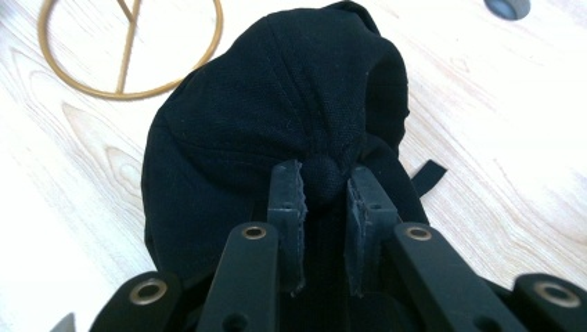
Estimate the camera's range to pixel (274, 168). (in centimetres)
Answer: ~9.8 centimetres
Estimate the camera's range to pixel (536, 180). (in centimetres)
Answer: ~25.5 centimetres
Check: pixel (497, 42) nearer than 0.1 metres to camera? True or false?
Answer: False
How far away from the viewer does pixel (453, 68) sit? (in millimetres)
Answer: ~281 millimetres
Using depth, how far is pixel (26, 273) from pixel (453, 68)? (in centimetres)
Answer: ~38.3 centimetres
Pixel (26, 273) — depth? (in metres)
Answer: ~0.211 metres
